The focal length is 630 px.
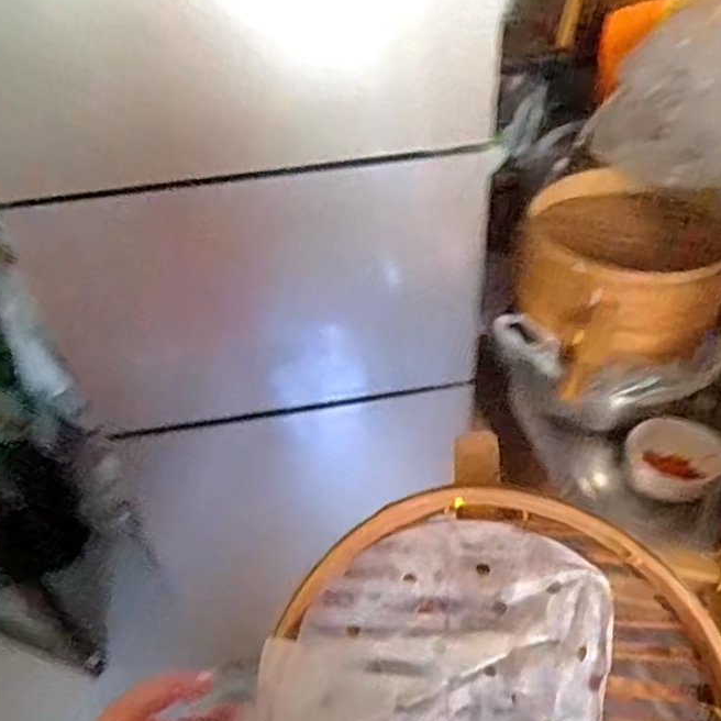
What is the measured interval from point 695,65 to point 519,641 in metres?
0.688

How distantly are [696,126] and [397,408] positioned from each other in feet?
1.764

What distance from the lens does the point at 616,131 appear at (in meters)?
0.842

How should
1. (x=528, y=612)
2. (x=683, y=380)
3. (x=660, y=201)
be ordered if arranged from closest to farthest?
(x=528, y=612)
(x=683, y=380)
(x=660, y=201)

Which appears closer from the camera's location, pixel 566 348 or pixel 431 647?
pixel 431 647

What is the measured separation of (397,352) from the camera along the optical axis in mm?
984

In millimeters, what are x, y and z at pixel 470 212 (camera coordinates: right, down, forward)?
(151, -195, 881)

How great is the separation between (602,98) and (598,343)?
1.501 feet

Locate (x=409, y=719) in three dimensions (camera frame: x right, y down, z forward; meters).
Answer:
(0.028, 0.204, 0.333)

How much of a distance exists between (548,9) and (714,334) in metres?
0.651

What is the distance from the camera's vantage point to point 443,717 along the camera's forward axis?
1.089 feet

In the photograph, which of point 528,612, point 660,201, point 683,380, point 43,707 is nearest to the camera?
point 528,612

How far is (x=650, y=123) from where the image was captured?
0.797m

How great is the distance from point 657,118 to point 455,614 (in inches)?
26.79

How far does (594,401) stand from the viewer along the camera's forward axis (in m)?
0.727

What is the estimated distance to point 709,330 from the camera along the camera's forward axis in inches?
31.00

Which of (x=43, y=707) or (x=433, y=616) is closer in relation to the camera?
(x=433, y=616)

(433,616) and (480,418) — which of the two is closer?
(433,616)

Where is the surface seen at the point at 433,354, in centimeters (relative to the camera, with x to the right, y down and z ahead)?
(11.5, -0.4, 98.6)

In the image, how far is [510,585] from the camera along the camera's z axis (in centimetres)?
35.2

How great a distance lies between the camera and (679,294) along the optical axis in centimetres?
68.7

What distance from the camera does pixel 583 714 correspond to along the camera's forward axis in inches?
12.52

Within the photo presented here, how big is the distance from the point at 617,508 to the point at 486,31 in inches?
22.87
